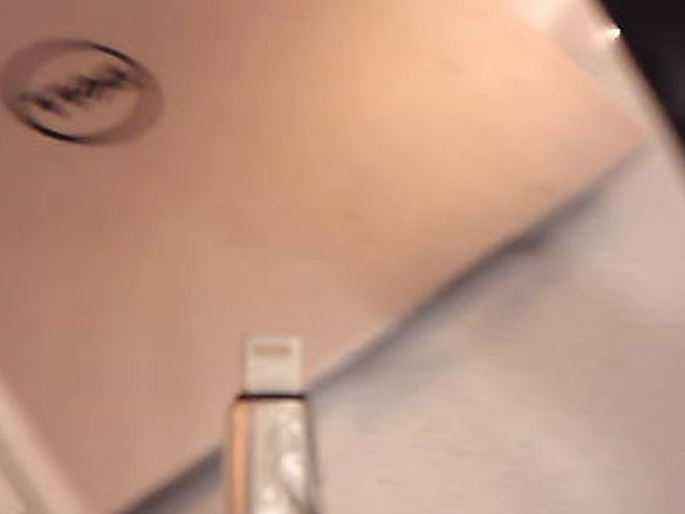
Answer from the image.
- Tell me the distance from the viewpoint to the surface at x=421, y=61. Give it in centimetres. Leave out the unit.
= 28.1
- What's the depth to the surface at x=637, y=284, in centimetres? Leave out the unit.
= 27.7
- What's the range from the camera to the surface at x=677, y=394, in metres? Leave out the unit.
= 0.254
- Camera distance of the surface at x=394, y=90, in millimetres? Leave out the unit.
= 269
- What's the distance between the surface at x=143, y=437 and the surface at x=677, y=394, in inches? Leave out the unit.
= 6.8
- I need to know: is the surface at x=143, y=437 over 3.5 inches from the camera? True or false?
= True
